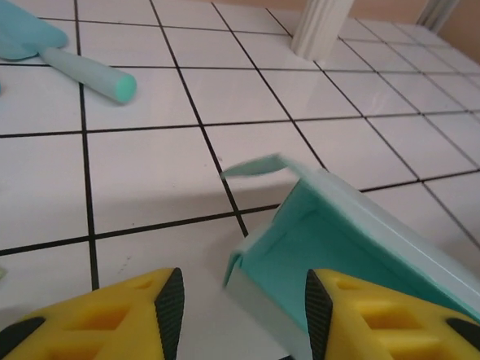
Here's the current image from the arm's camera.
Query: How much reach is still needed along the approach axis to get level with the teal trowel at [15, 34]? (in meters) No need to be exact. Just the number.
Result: 0.26
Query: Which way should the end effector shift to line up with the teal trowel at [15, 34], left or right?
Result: left
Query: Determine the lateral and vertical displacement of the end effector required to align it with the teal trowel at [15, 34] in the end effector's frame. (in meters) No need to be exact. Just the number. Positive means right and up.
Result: [-0.22, 0.05]
